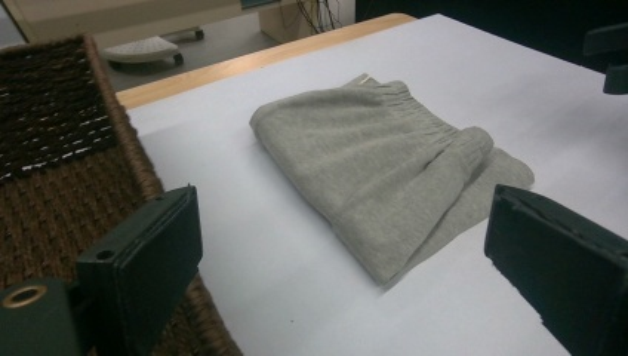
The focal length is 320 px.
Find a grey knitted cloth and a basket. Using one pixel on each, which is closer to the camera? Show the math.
Grey knitted cloth: at (397, 174), depth ~ 28.3 cm
Basket: at (79, 180), depth ~ 32.1 cm
Comparison: 28.3 < 32.1
Answer: grey knitted cloth
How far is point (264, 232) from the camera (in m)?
0.282
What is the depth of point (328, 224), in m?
0.287
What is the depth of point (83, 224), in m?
0.282
